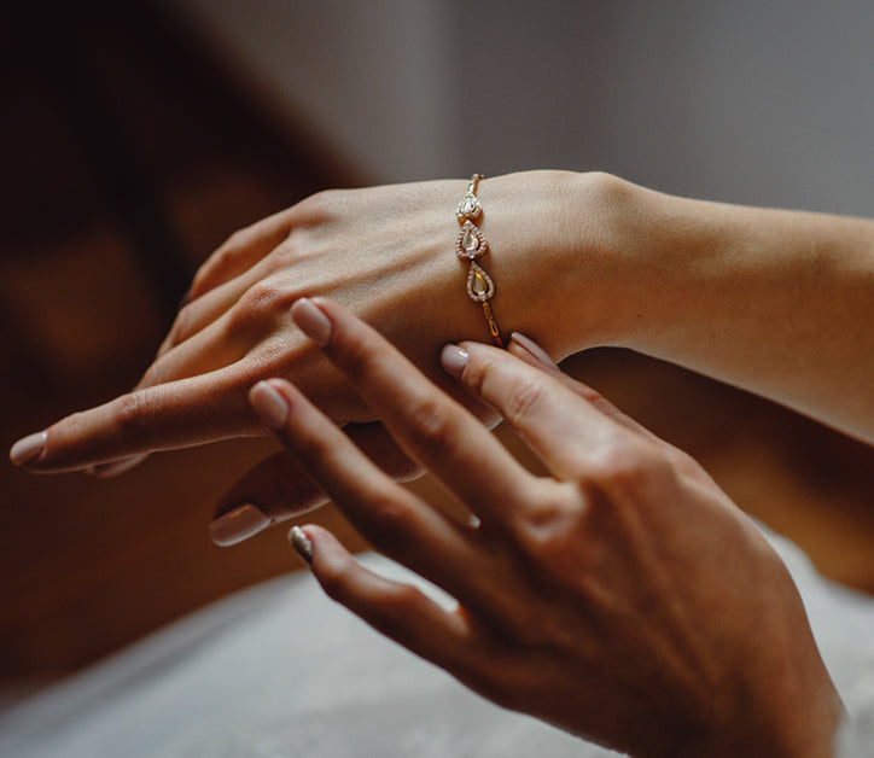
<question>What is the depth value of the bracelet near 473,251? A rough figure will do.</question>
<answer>33 centimeters, roughly.</answer>
